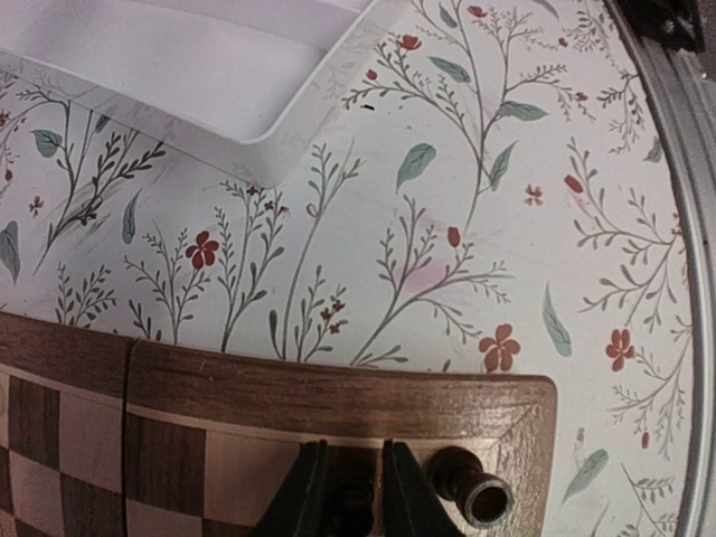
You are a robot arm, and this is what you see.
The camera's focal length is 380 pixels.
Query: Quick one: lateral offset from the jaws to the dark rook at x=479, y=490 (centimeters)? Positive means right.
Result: 2.9
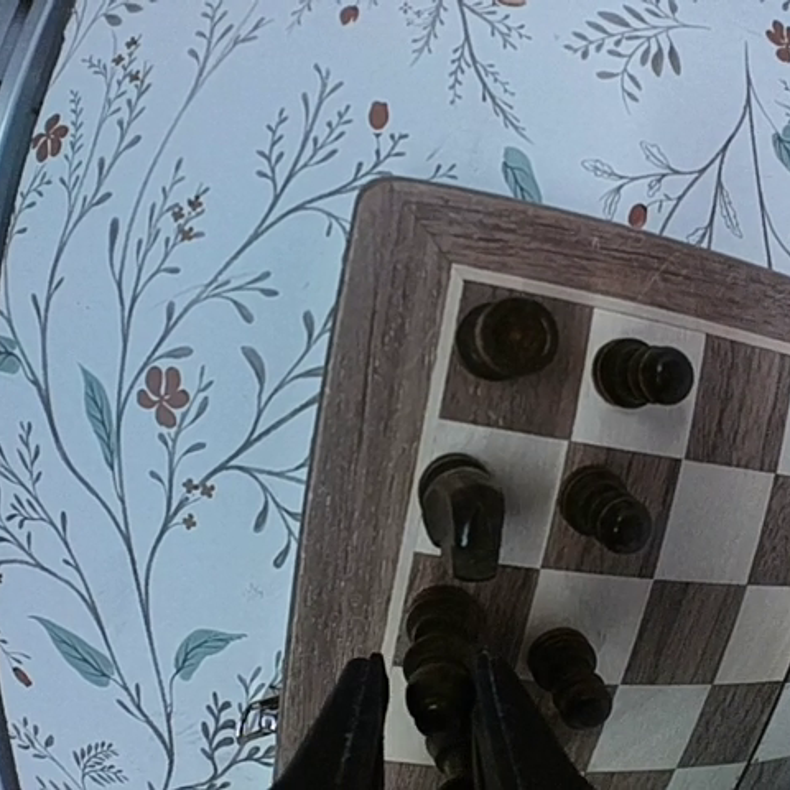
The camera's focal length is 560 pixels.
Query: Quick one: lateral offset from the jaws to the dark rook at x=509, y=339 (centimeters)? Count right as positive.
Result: 1.4
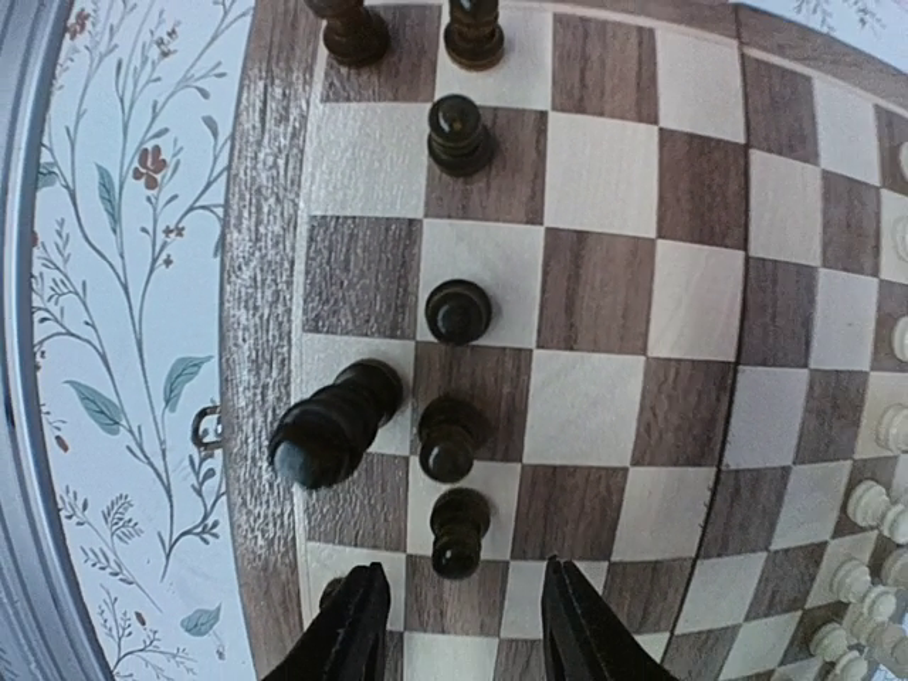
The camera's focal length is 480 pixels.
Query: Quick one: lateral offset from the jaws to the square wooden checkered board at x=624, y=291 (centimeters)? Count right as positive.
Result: 4.2
